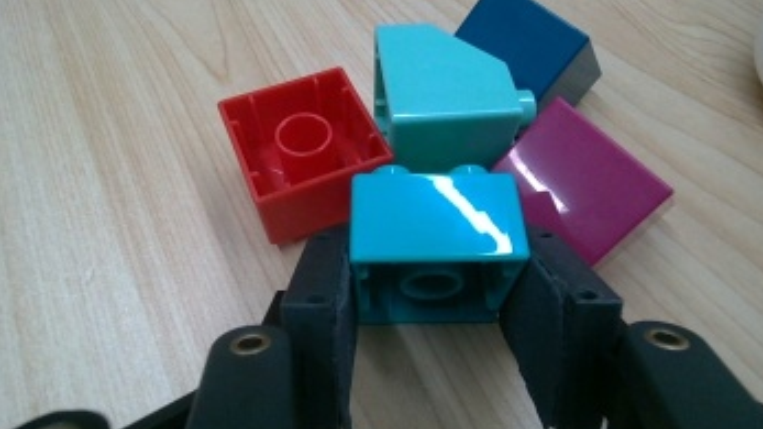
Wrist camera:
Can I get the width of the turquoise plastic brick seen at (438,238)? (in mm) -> Just about 27 mm.
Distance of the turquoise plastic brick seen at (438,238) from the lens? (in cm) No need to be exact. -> The camera is 7 cm from the turquoise plastic brick seen at (438,238).
